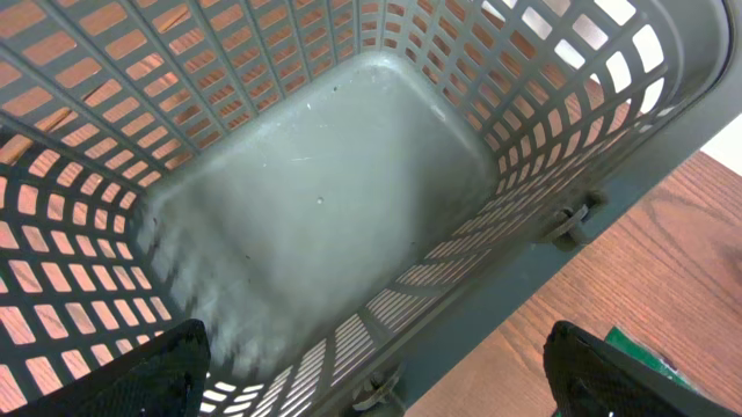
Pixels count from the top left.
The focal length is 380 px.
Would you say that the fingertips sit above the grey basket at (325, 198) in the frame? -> no
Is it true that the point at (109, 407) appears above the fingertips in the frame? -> no
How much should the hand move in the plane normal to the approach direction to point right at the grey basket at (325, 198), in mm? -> left: 51 millimetres and down: 94 millimetres
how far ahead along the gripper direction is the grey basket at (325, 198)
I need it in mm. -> 295 millimetres
